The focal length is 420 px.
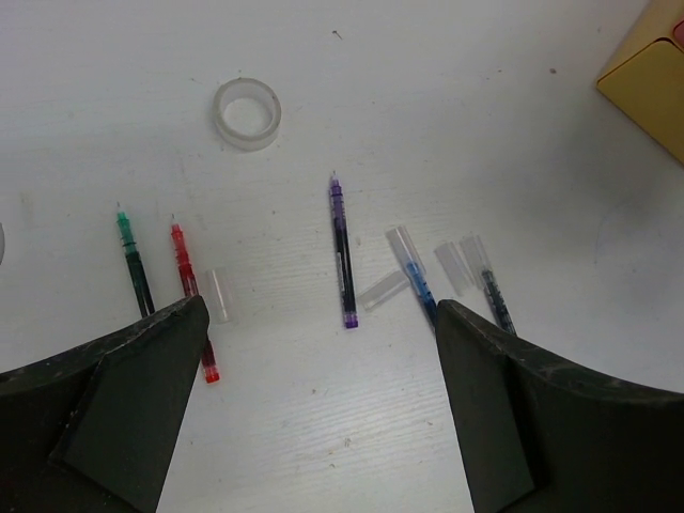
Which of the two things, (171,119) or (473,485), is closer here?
(473,485)

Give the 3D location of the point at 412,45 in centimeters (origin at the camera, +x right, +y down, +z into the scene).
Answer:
(6.8, -18.8, 36.4)

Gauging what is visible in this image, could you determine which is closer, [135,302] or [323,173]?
[135,302]

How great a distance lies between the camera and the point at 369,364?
32.0 centimetres

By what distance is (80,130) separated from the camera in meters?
0.304

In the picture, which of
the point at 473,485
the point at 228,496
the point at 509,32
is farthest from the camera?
the point at 509,32

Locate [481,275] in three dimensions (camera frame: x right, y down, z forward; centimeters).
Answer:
(12.2, 1.2, 34.7)

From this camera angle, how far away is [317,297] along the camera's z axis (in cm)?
32.0

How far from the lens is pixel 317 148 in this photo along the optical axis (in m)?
0.336

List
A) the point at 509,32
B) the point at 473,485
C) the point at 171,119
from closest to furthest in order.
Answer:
1. the point at 473,485
2. the point at 171,119
3. the point at 509,32

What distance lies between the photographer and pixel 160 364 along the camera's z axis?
0.115 m

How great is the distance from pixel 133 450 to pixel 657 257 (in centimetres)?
44.9

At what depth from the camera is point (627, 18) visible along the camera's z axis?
0.411m

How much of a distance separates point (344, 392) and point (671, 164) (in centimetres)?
37.9

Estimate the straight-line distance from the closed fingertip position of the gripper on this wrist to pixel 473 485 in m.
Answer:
0.072

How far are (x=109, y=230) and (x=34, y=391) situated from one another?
260 millimetres

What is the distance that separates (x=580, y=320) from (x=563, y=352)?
0.108ft

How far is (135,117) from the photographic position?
31.2cm

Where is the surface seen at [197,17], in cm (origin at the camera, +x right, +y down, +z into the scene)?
(-10.9, -19.4, 33.2)

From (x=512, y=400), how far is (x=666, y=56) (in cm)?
38.9

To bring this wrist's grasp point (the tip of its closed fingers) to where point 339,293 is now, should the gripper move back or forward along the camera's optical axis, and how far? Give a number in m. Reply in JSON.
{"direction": "forward", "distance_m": 0.174}

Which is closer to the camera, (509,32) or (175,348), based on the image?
(175,348)

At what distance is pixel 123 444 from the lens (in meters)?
0.095

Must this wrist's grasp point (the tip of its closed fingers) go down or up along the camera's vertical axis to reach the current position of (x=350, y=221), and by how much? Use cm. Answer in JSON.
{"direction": "up", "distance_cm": 4.7}

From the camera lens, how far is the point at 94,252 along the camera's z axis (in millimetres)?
295

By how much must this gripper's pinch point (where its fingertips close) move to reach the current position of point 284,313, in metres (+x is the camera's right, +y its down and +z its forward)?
(-0.031, 0.023, 0.165)

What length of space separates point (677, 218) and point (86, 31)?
534mm
